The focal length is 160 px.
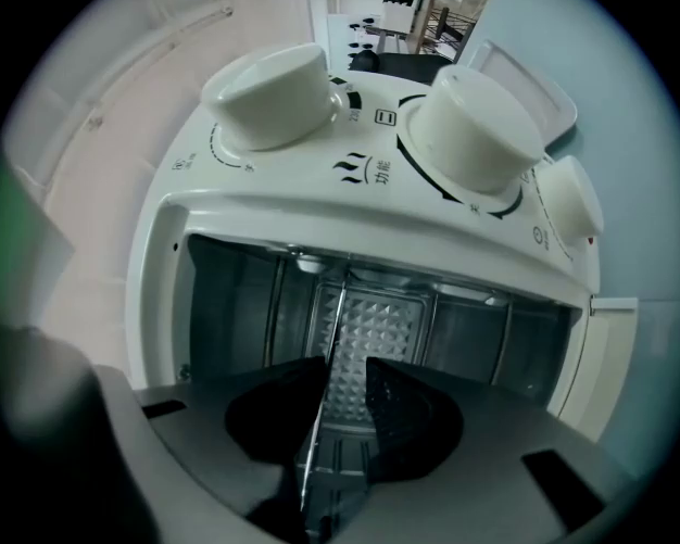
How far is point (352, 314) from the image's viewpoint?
280mm

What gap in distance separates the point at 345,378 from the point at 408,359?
0.397 feet

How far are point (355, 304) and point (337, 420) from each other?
0.806ft

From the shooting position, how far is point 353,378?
0.27m

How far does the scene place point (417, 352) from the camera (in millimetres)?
262

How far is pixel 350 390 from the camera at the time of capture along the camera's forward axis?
26.7 centimetres

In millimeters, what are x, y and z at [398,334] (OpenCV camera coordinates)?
(104, 113, 271)

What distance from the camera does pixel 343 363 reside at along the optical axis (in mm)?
273

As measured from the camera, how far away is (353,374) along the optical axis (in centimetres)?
27.0

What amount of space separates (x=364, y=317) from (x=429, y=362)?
5.61 inches

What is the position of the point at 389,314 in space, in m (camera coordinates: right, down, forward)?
(0.087, 0.075, 0.276)

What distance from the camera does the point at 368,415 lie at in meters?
0.26

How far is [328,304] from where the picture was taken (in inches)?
10.87

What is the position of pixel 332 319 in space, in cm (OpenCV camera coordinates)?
(-1.2, 8.2, 27.5)

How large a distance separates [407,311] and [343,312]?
11.5 centimetres

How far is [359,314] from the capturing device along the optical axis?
0.28 metres
